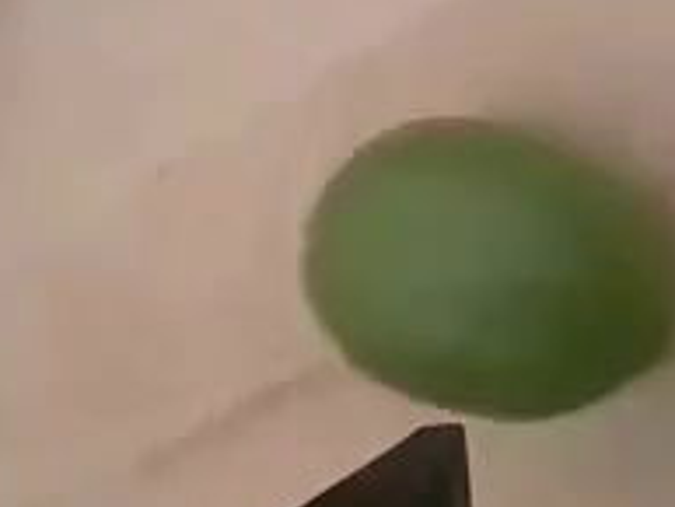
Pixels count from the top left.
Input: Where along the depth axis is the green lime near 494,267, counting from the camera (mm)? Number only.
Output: 162
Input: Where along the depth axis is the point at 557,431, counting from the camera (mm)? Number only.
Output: 206
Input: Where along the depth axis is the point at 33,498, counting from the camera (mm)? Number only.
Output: 260
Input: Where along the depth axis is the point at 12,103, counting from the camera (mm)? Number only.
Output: 244
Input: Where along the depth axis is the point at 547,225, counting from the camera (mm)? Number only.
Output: 162
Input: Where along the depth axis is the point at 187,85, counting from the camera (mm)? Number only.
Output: 227
